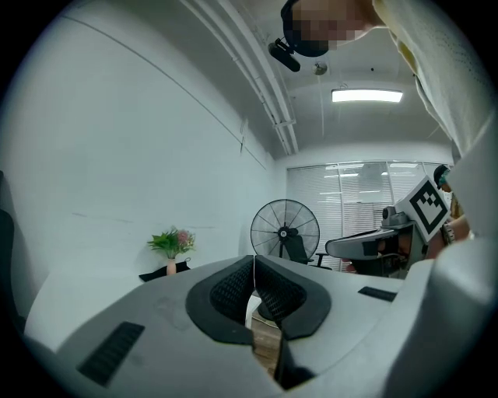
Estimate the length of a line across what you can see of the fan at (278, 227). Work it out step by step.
True size ~ 75.3 cm
Endpoints: (252, 222), (319, 236)
Size in pixels = sqrt((319 - 252)**2 + (236 - 222)**2) = 68 px
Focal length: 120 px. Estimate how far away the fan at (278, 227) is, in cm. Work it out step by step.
Distance = focal length * true size / size in pixels = 120 * 75.3 / 68 = 132.9 cm
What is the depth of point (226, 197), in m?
1.173
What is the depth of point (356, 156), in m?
1.816
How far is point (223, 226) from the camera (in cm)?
112.8
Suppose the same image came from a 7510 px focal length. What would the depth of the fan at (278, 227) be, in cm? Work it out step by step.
Distance = focal length * true size / size in pixels = 7510 * 75.3 / 68 = 8316.2 cm
